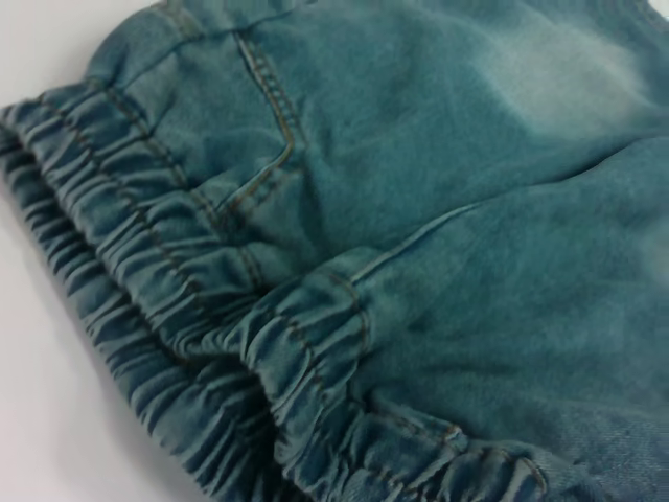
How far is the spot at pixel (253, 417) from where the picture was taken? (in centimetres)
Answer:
19.1
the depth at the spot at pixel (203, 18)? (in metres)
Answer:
0.266
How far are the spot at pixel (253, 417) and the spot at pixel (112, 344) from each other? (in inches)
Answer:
1.9
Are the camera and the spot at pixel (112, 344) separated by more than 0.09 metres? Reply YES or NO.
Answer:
YES.
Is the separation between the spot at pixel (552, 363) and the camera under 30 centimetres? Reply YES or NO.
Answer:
YES.
